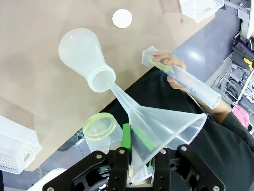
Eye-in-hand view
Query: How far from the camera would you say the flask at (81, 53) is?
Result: 9.7 in.
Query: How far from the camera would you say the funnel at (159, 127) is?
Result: 4.8 in.
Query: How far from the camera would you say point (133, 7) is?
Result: 13.2 in.
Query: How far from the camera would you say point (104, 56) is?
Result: 15.4 in.
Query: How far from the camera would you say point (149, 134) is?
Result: 4.7 in.
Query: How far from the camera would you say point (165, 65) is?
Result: 15.0 in.
